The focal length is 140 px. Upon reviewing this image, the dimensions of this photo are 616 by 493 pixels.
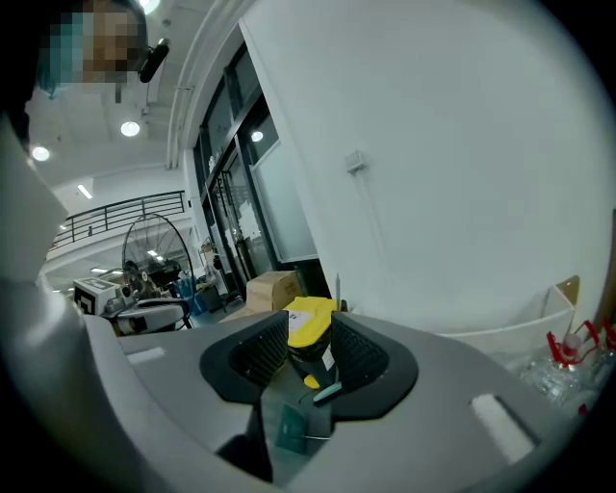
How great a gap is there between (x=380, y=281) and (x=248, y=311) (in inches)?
44.64

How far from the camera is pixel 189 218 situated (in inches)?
148.92

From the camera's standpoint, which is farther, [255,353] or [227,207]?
[227,207]

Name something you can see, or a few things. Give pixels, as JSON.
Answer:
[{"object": "pan", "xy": [289, 426]}]

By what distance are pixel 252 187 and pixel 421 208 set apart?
1719 mm

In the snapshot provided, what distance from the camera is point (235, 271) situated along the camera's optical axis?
2764 millimetres

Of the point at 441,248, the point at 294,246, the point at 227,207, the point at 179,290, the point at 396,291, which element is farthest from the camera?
the point at 179,290

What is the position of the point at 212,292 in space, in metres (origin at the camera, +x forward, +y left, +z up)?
(2.752, 2.107, -1.096)

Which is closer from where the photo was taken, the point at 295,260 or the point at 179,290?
the point at 295,260

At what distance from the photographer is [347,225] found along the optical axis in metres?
0.723

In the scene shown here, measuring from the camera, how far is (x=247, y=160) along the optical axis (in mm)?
1652

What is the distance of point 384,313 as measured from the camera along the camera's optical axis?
69.8 centimetres

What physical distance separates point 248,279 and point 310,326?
6.438 ft

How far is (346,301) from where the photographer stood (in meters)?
0.819

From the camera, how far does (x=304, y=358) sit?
62.3cm

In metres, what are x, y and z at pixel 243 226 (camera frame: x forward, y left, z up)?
(2.125, 1.011, 0.237)

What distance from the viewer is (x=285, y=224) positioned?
1.544m

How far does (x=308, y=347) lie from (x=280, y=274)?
775 mm
